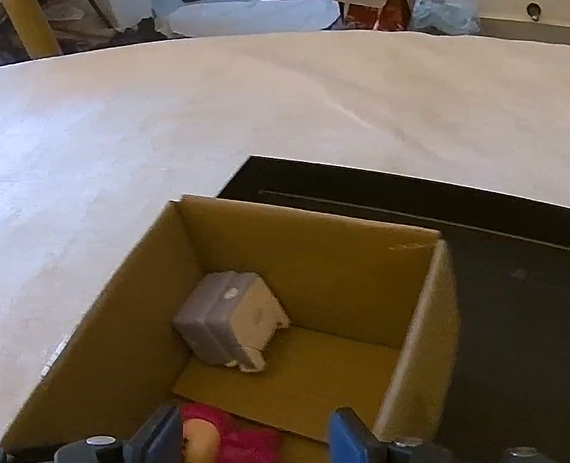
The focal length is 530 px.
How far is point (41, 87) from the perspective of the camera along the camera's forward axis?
2.368ft

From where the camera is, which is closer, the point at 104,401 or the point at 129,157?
the point at 104,401

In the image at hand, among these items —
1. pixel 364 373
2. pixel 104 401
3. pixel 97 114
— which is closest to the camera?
pixel 104 401

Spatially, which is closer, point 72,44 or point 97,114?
point 97,114

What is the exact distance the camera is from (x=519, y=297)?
1.067 feet

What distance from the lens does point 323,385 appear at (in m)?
0.297

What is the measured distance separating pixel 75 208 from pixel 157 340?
24.5 cm

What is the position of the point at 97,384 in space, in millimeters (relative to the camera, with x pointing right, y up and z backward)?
(-96, -77, -254)

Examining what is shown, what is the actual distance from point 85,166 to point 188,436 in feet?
1.194

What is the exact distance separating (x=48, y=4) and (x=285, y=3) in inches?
31.89

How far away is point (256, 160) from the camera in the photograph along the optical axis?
430 mm

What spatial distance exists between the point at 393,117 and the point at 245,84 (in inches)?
7.04

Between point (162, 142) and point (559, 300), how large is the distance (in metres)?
0.398

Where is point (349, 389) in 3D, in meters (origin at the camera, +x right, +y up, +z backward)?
(0.037, -0.089, -0.292)

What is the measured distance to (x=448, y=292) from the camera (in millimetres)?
239

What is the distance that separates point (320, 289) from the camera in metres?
0.303

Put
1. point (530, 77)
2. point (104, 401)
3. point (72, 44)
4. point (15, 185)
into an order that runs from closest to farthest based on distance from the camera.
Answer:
point (104, 401) → point (530, 77) → point (15, 185) → point (72, 44)

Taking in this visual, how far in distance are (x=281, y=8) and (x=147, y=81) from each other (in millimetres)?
1262

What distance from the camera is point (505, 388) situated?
11.18 inches

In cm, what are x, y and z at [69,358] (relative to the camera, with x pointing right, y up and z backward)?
(-10.3, -5.9, -23.6)

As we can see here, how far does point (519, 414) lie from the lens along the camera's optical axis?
0.270 meters

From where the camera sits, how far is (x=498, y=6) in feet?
4.482

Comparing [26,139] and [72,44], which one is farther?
[72,44]
